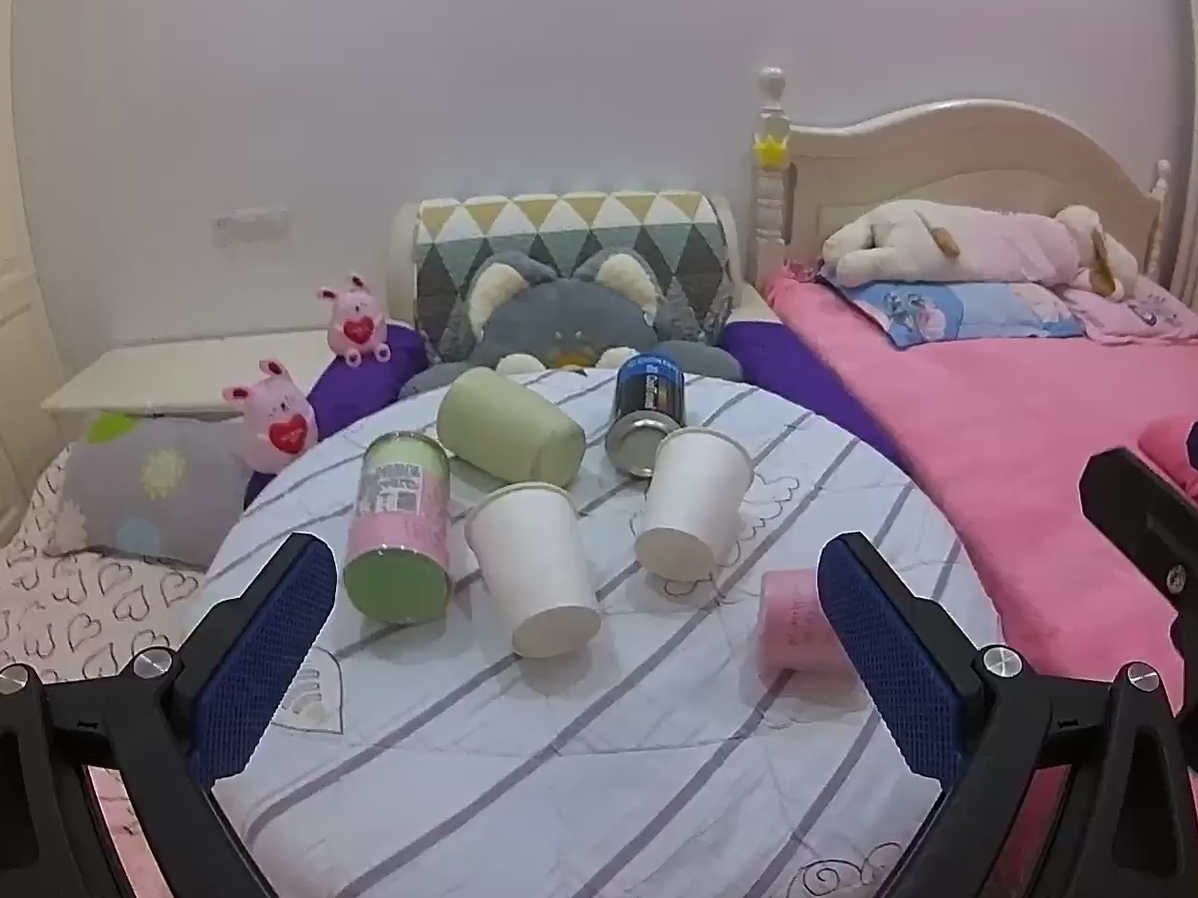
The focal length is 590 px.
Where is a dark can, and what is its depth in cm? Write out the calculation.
Position in the image: (651, 384)
Opposite edges: (613, 409), (684, 422)
Size in pixels = √((684 − 613)² + (422 − 409)²) = 72 px
Actual size ≈ 5.7 cm
Distance = focal length × actual size / size in pixels = 590 × 5.7 / 72 = 46.7 cm
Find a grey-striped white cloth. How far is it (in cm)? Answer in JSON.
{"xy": [635, 805], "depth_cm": 21.7}
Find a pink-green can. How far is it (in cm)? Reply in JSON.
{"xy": [398, 531], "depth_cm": 31.7}
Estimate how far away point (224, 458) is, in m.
0.96
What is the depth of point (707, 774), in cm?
22.9
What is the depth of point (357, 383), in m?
0.94
